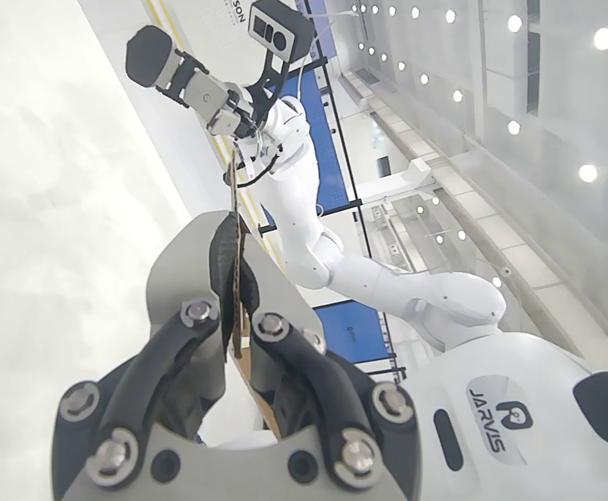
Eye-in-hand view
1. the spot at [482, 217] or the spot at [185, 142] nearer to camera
the spot at [185, 142]
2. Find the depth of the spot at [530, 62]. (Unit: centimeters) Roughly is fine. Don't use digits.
four hundred twenty-two centimetres
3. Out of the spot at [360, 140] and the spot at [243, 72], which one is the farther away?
the spot at [360, 140]
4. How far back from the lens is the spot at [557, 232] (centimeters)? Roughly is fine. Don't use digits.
four hundred seventy-three centimetres
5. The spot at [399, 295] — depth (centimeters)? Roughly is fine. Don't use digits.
sixty-four centimetres
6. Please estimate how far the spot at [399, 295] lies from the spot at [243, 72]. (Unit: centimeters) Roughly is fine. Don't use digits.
two hundred seventy-six centimetres
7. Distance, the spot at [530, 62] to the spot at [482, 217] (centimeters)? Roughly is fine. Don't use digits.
two hundred twenty-six centimetres
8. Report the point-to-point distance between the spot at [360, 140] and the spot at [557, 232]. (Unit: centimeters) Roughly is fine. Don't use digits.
three hundred forty-six centimetres
